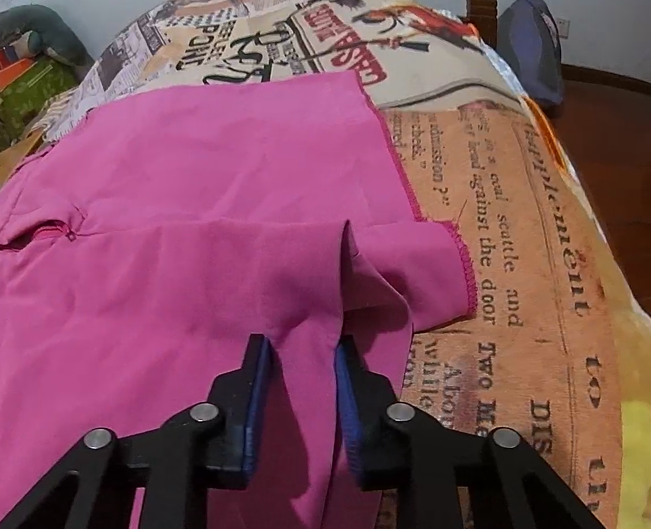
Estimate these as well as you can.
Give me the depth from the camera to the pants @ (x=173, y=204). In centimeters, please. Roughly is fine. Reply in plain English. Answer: Approximately 16 cm.
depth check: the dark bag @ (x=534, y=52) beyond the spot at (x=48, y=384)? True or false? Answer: True.
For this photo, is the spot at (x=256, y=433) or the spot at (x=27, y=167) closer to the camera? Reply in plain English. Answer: The spot at (x=256, y=433), by the look of it.
